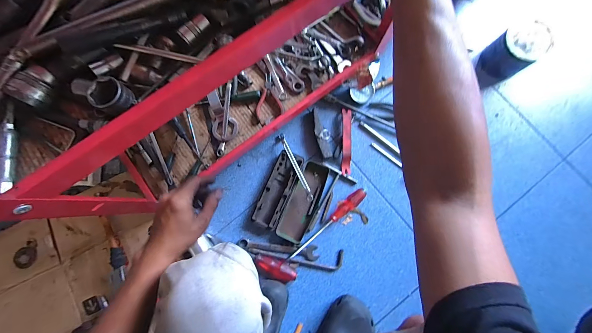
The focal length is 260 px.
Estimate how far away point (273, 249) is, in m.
0.616
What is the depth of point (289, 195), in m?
0.612
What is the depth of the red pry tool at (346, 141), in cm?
63.8
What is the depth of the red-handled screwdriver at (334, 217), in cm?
61.5
